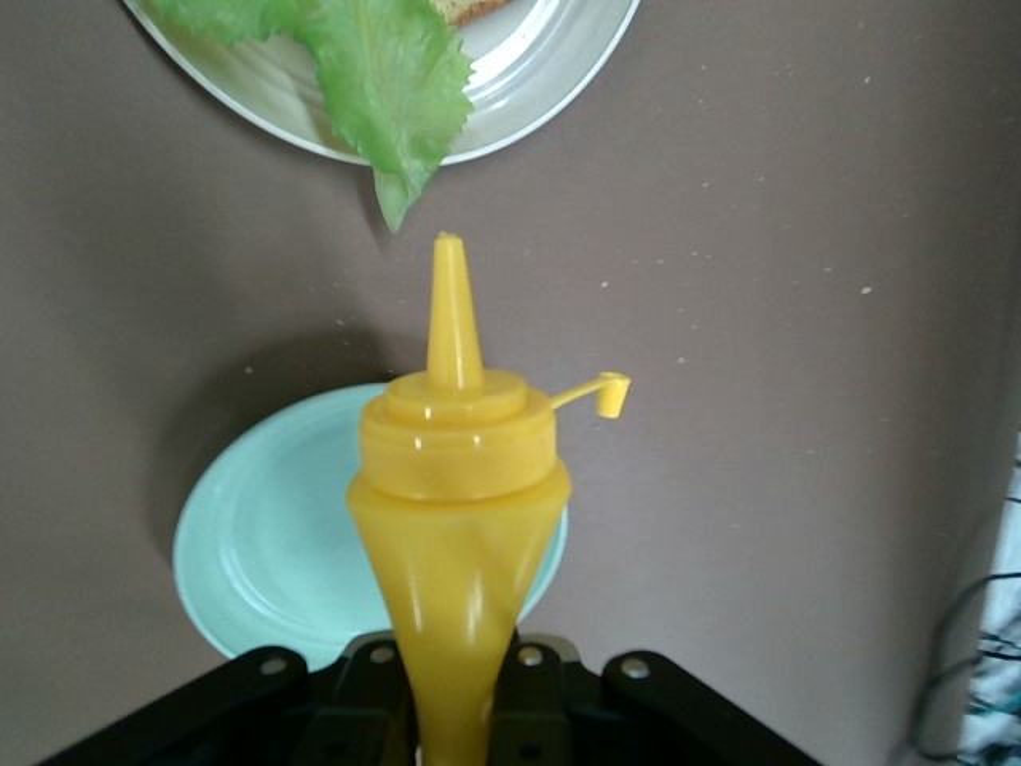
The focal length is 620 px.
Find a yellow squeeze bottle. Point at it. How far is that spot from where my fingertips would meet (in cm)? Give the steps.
Where the fingertips would meet: pixel (473, 610), depth ~ 16.4 cm
Yellow squeeze bottle: pixel (458, 490), depth ~ 11.4 cm
Forward = object depth - fingertip depth = 11.4 - 16.4 = -5.0 cm
Right of the fingertips ~ 0.0 cm
Down from the fingertips ~ -4.0 cm
Total distance = sqrt(forward**2 + right**2 + down**2) = sqrt((-5.0)**2 + 0.0**2 + (-4.0)**2) = 6.4 cm
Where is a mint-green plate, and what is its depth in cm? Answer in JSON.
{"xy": [272, 565], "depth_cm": 32.4}
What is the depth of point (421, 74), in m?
0.223
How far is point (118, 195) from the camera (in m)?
0.238
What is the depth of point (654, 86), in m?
0.281
